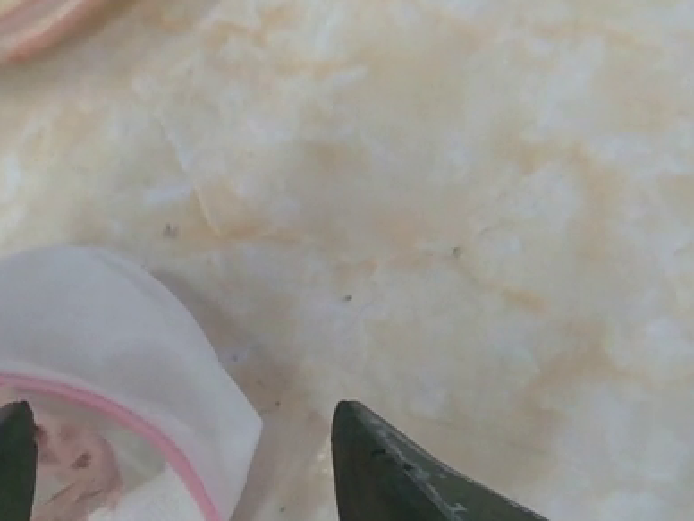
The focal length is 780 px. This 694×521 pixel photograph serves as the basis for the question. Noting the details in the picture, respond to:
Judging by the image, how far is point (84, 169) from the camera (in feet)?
1.19

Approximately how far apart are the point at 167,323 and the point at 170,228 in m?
0.07

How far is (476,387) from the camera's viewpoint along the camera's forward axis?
0.31 meters

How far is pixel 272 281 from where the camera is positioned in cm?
33.4

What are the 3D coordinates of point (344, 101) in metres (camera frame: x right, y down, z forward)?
(-0.003, -0.069, 0.347)

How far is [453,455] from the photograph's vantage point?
307mm

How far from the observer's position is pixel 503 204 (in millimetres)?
325

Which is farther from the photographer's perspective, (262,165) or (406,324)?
(262,165)

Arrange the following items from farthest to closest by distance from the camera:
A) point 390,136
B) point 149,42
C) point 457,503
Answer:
point 149,42 > point 390,136 > point 457,503

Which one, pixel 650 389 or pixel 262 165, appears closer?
pixel 650 389

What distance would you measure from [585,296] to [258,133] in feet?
0.50

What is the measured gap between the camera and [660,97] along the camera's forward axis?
1.066 ft

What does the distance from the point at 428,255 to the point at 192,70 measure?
5.57 inches

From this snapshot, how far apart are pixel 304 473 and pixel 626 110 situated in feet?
0.62

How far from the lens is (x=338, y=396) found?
0.32 m

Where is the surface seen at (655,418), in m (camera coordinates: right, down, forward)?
(0.109, 0.057, 0.299)

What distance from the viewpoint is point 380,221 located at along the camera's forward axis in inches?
13.09
